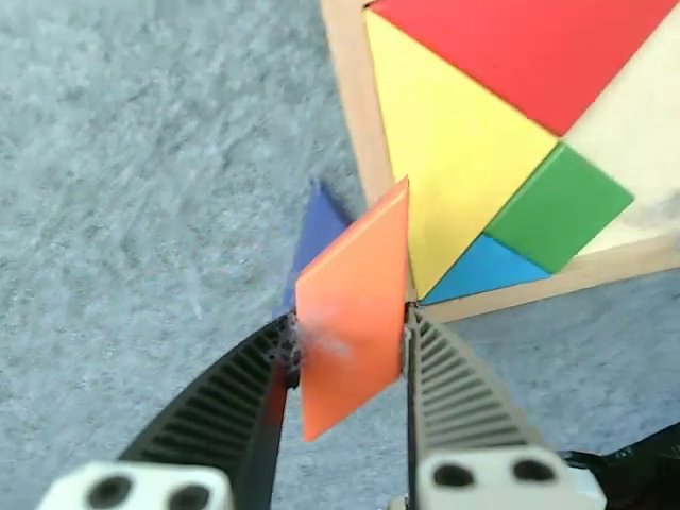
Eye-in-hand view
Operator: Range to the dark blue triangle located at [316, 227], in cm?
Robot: 15.4 centimetres
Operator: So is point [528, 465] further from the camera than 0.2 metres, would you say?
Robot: no
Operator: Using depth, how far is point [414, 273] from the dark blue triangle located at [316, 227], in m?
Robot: 0.039 metres
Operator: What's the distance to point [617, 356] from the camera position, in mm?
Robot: 208 millimetres
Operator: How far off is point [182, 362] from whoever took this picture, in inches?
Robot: 7.7 inches
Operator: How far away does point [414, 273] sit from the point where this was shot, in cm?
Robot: 16.7 centimetres
